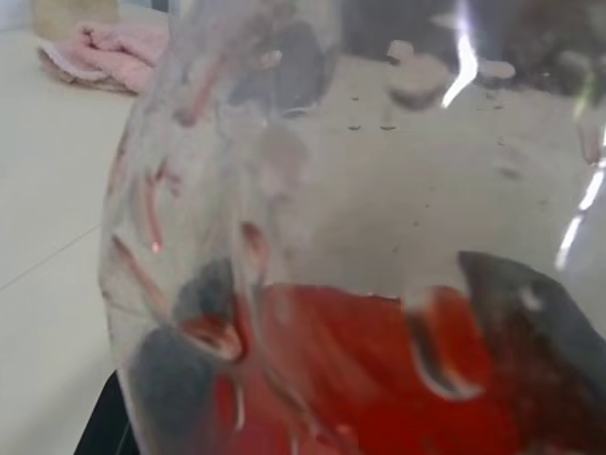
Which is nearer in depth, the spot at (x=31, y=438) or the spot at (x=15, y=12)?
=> The spot at (x=31, y=438) is in front.
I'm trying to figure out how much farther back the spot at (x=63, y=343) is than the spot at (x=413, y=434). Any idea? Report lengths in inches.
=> That's about 5.9in.
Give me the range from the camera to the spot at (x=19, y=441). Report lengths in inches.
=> Around 8.2in.
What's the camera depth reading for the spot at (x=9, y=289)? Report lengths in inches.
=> The spot at (x=9, y=289) sits about 10.9in away.
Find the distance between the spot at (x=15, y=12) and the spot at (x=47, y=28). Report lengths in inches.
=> Estimated: 2.6in.
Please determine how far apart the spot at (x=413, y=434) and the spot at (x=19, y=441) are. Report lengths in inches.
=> My estimate is 7.0in.
